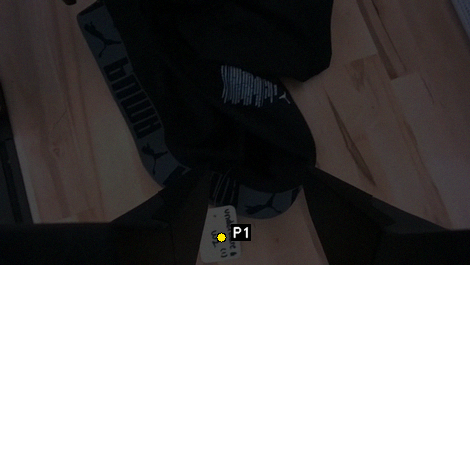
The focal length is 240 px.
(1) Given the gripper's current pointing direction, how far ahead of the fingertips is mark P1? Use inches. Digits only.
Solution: 2.8
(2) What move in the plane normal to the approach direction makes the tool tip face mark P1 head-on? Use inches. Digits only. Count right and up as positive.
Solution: [-0.9, -4.1]
